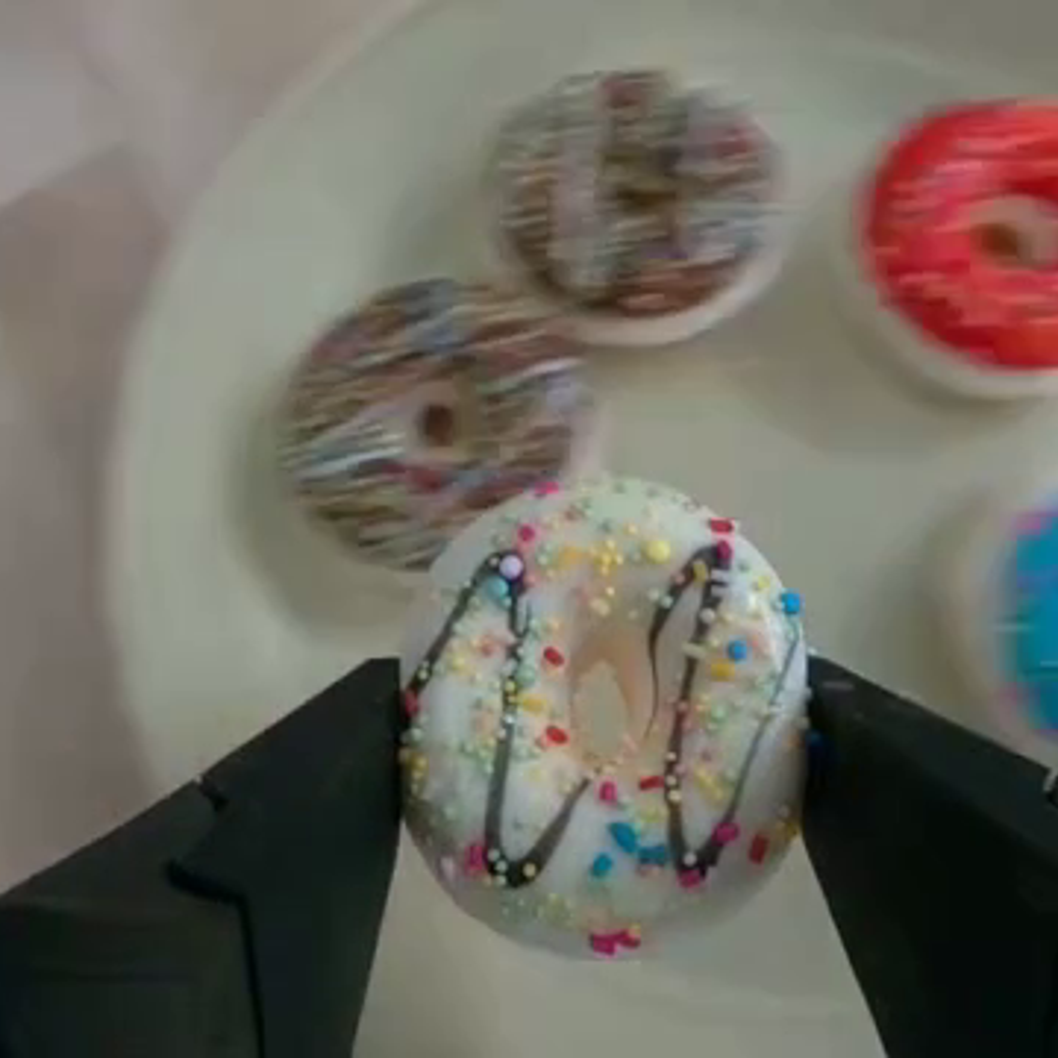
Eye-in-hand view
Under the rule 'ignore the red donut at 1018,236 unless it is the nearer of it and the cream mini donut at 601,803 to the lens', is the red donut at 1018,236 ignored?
yes

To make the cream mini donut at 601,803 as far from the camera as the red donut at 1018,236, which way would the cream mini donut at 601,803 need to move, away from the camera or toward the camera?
away from the camera

